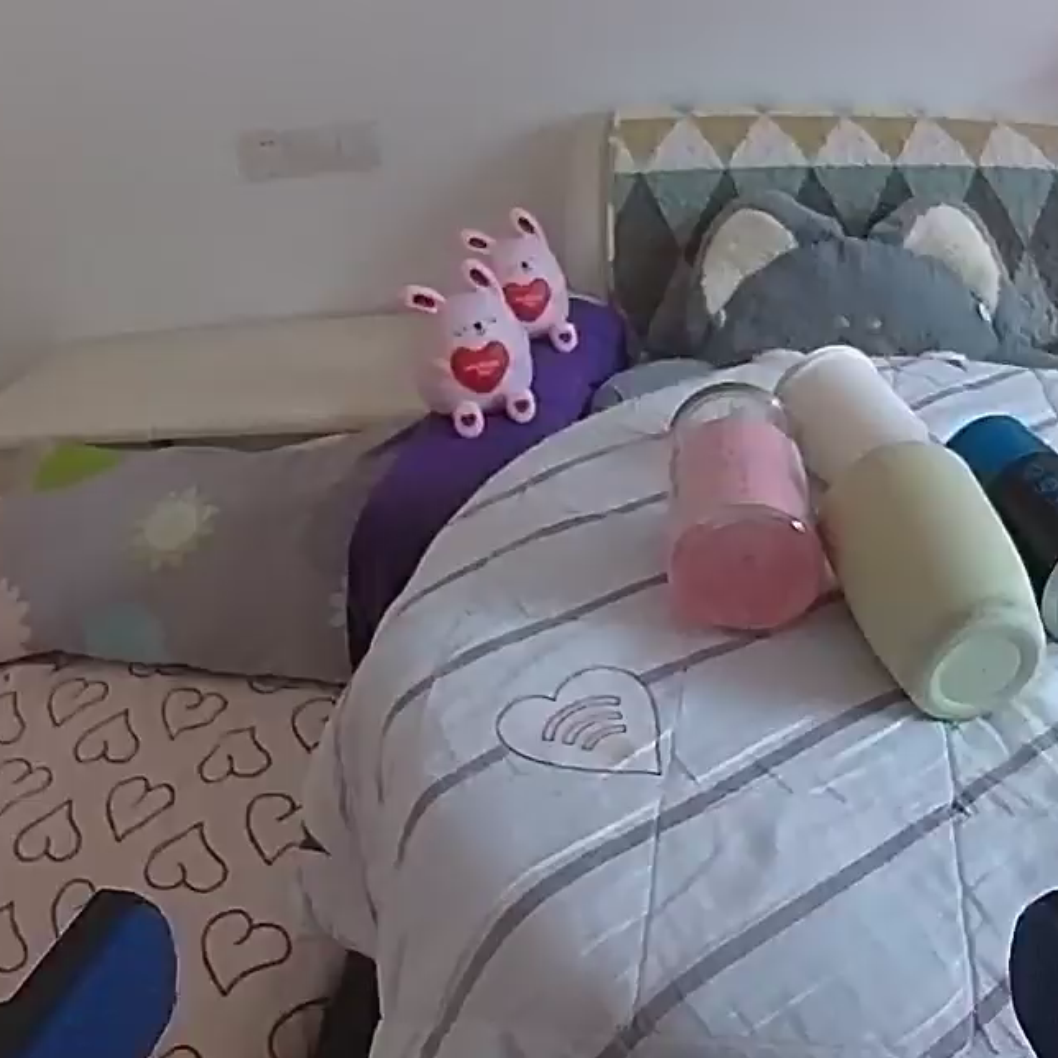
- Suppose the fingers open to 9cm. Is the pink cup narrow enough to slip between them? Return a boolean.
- true
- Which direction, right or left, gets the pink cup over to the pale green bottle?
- right
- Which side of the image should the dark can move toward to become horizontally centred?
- left
